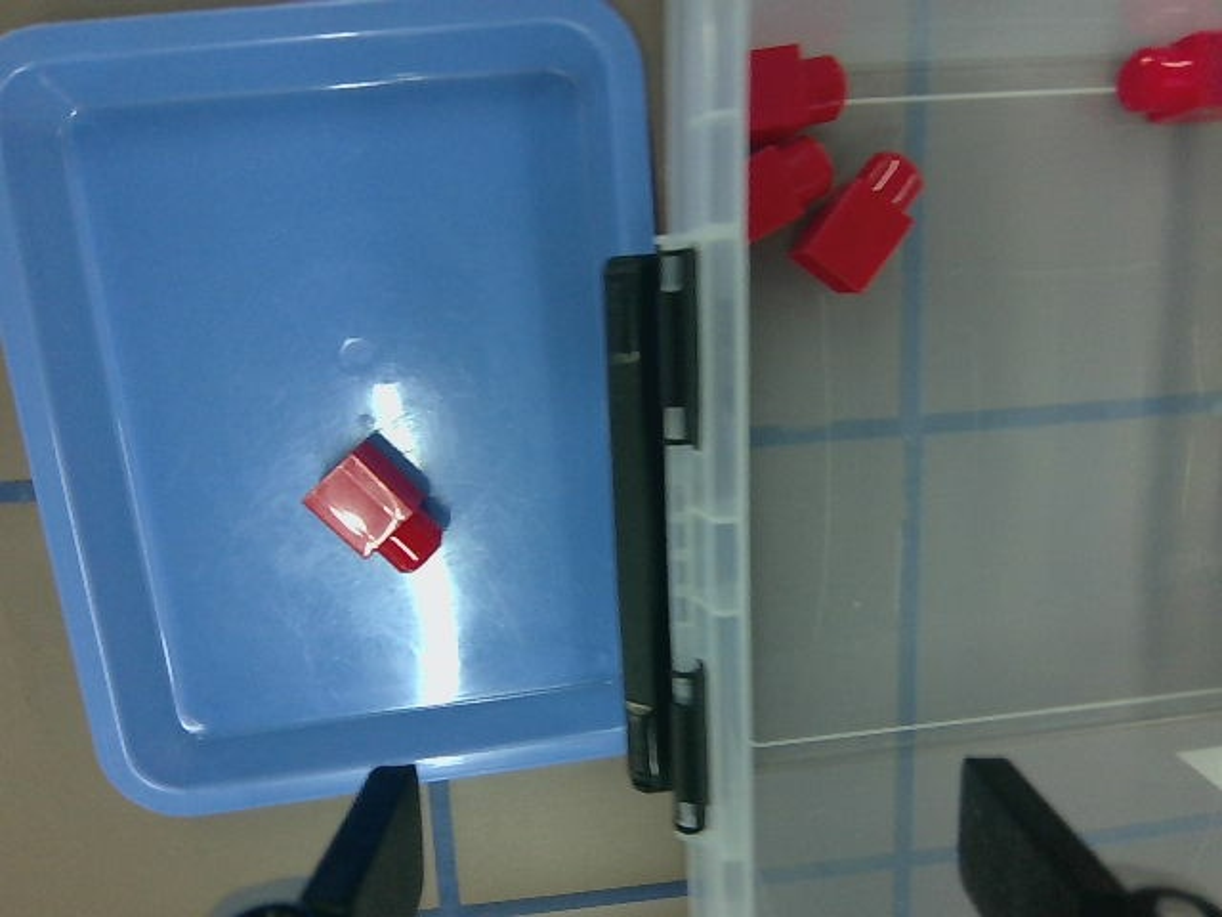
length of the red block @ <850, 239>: 5.8 cm
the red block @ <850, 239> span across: 3.3 cm
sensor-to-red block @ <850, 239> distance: 36.5 cm
